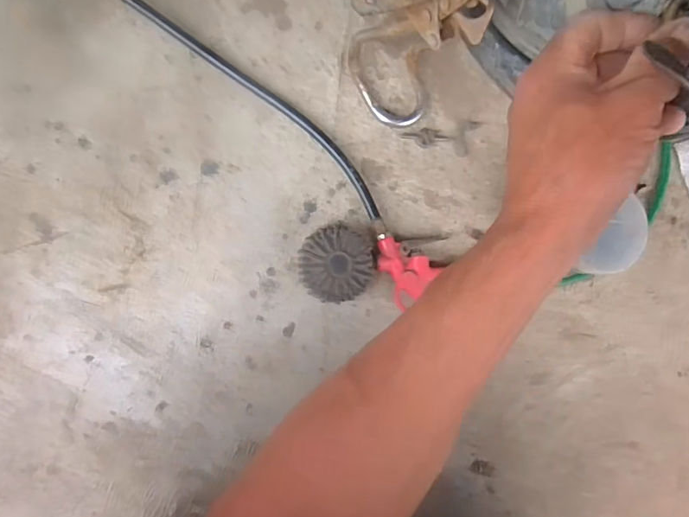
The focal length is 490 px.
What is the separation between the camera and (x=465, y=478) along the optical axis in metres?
0.51

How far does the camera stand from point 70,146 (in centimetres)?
45.3

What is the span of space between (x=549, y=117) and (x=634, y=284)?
1.175ft

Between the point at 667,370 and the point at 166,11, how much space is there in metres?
0.63

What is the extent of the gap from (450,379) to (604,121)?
148 millimetres

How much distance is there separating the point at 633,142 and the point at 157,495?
0.50m

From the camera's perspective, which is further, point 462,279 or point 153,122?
point 153,122

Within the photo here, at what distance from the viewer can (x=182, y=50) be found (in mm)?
471

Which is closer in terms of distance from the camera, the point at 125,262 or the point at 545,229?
the point at 545,229

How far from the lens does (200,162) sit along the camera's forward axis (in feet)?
1.53

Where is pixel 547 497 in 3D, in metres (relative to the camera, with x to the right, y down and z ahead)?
(0.215, 0.254, 0.525)

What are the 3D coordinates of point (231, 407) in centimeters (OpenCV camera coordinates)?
(-11.1, 14.6, 47.7)

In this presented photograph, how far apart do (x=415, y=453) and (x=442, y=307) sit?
7.9 cm

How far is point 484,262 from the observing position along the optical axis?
0.827ft

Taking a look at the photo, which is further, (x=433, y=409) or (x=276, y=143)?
(x=276, y=143)

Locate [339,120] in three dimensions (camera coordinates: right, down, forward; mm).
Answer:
(-5, -137, 491)

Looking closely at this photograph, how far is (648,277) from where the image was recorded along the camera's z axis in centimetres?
53.0

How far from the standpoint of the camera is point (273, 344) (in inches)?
18.88

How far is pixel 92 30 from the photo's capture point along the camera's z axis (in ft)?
1.50

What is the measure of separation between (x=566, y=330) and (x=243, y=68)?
421 mm

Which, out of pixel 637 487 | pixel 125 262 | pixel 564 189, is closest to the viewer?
pixel 564 189

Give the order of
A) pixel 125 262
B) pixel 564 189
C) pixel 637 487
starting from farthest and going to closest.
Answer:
pixel 637 487
pixel 125 262
pixel 564 189

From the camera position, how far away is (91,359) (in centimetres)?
45.6
